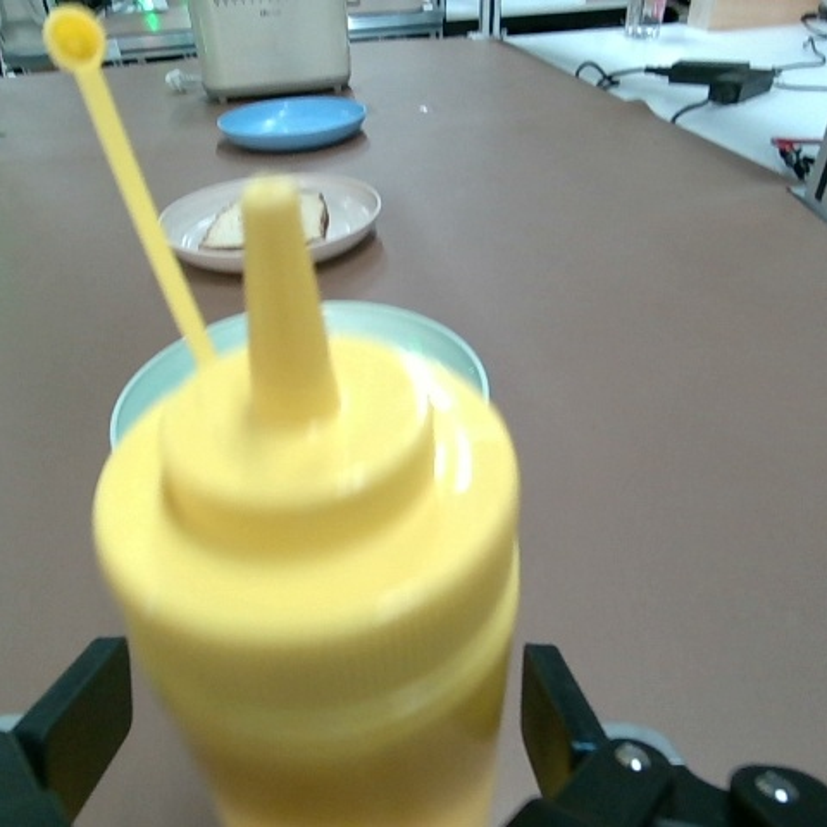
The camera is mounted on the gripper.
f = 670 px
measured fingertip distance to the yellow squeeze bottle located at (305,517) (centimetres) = 10
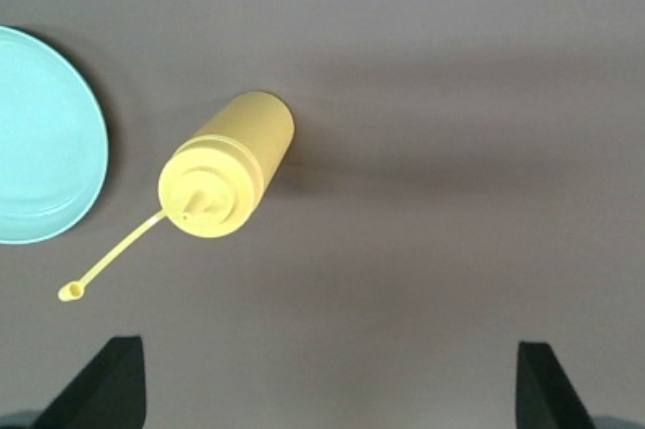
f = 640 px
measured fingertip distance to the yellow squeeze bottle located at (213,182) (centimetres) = 24
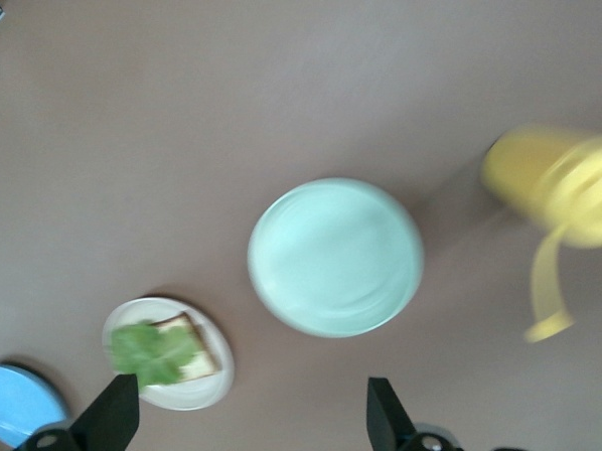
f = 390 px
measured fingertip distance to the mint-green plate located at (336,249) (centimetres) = 32
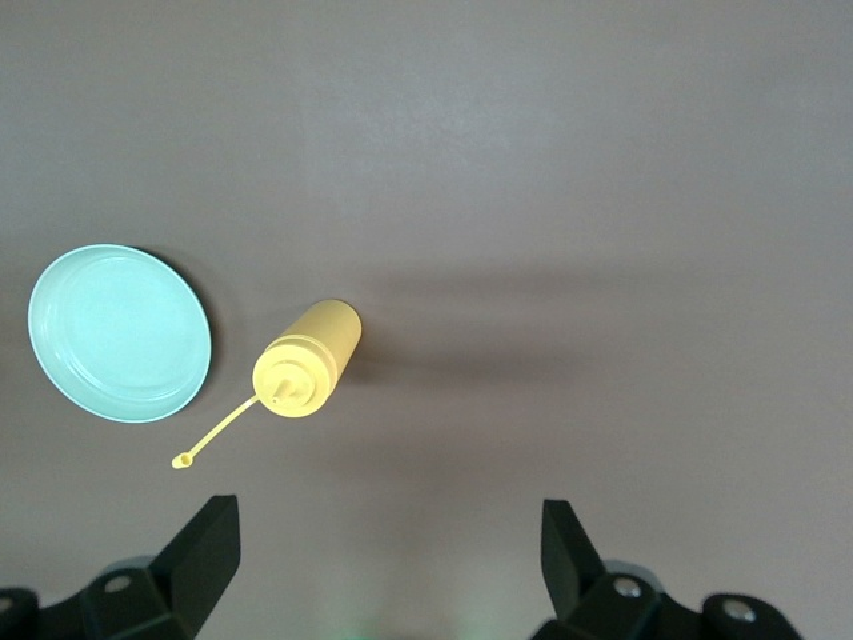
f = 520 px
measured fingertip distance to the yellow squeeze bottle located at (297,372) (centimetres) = 24
